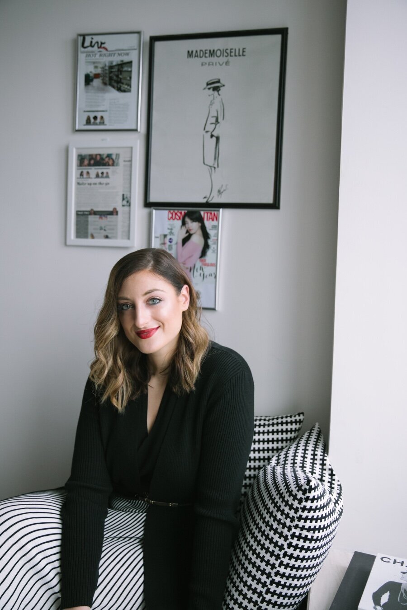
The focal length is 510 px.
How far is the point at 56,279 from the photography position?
82.2 inches

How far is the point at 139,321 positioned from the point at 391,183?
0.86 m

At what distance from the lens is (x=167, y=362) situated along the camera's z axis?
60.1 inches

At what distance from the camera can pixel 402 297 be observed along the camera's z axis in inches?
59.8

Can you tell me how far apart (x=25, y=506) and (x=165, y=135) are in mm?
1366

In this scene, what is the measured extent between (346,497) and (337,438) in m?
0.18

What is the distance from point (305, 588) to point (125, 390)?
2.29ft

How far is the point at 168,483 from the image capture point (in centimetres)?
141

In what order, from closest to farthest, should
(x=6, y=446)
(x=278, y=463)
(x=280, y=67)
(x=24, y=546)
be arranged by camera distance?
(x=24, y=546) → (x=278, y=463) → (x=280, y=67) → (x=6, y=446)

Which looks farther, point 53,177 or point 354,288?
point 53,177

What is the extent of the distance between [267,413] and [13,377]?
1079 millimetres

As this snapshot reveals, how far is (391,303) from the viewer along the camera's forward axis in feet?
5.01

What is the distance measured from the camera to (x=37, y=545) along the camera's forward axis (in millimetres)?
1268

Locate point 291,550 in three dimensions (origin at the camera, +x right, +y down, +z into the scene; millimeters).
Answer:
(206, 573, 1184)

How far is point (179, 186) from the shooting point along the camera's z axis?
193 centimetres

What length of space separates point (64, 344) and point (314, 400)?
1.02m

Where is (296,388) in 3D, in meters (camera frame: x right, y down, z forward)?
(0.34, 0.31, 1.84)

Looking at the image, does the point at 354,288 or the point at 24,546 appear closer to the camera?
the point at 24,546

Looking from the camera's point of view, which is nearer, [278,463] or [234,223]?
[278,463]

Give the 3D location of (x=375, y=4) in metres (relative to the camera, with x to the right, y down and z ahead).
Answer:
(0.52, -0.92, 1.54)

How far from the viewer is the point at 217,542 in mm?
1271

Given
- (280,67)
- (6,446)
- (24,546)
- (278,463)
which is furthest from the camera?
(6,446)

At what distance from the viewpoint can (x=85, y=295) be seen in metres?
2.06
